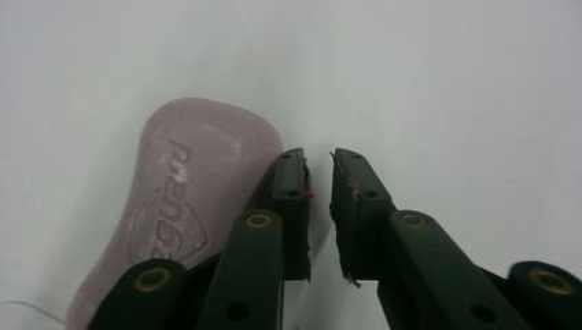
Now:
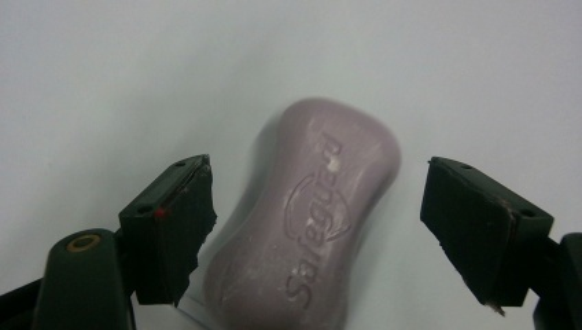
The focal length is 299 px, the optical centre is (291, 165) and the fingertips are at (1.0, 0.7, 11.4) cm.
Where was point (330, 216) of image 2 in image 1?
[179, 233]
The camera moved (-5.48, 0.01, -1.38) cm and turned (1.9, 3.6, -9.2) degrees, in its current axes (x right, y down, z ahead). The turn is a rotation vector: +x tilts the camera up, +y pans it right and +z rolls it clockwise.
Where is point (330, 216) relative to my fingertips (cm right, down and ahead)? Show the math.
Match in image 1: (179, 233)
Lens distortion: small
With the camera's turn undone = (179, 233) rotated by (-1.9, -3.6, 9.2) degrees = (145, 224)
Parallax in x = 145 - 330 = -185 px
Pixels from centre = 145 - 291 = -146 px
Depth = (focal length * move right - pixels from centre * move ahead) / parallax = (299 * (-5.48) - (-146) * (-1.38)) / (-185) = (-1638.52 - 201.48) / (-185) = -1840 / (-185) = 9.9 cm
Right of the camera = (x - centre x) * depth / focal length = (330 - 291) * 9.9 / 299 = 1.3 cm
Down from the camera = (y - centre y) * depth / focal length = (216 - 165) * 9.9 / 299 = 1.7 cm
From the fingertips = (right, down, depth) - fingertips = (1.3, 1.7, 9.9) - (1.0, 0.7, 11.4) = (0.3, 1.0, -1.5) cm
Between the fingers? yes
